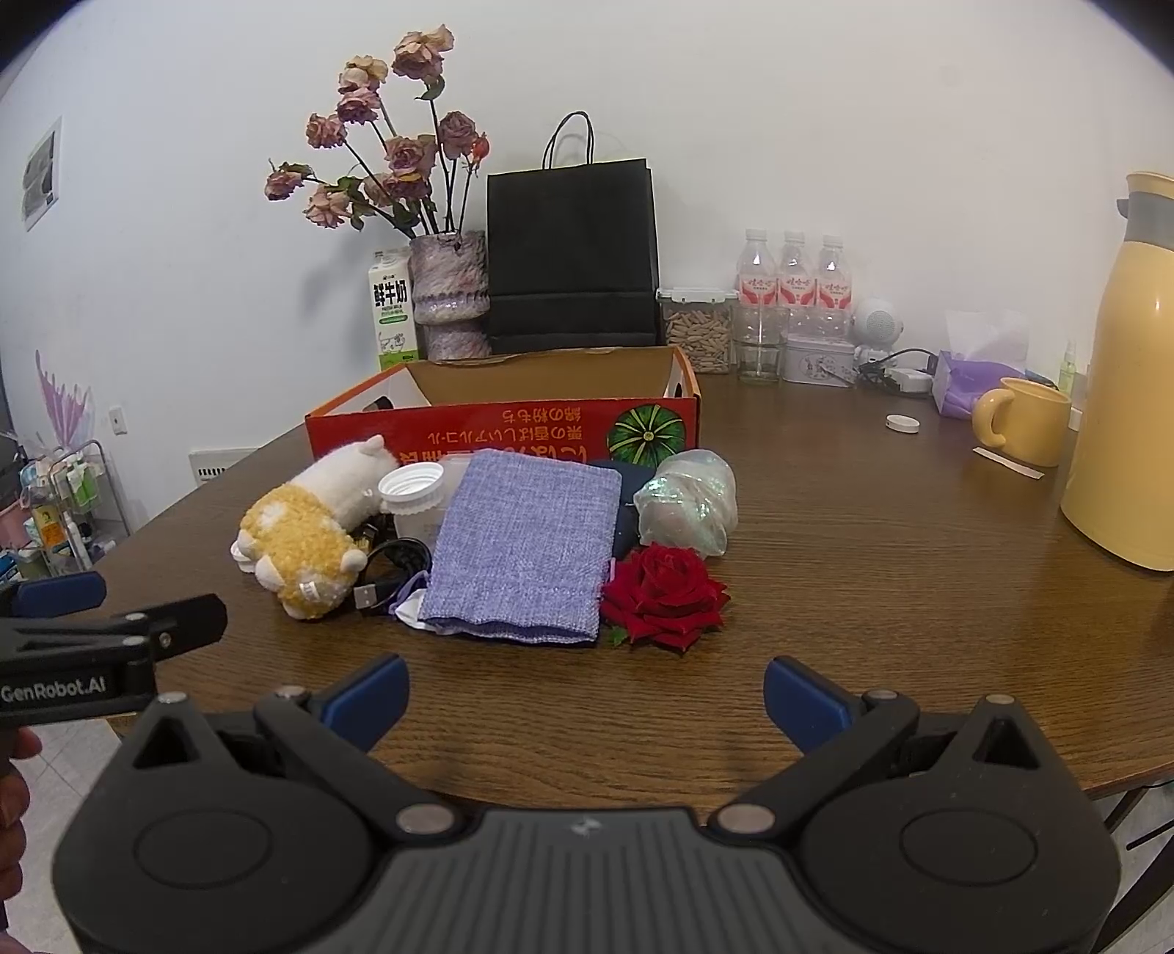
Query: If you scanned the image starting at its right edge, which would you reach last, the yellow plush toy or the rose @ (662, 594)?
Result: the yellow plush toy
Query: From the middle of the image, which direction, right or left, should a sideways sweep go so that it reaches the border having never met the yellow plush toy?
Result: right
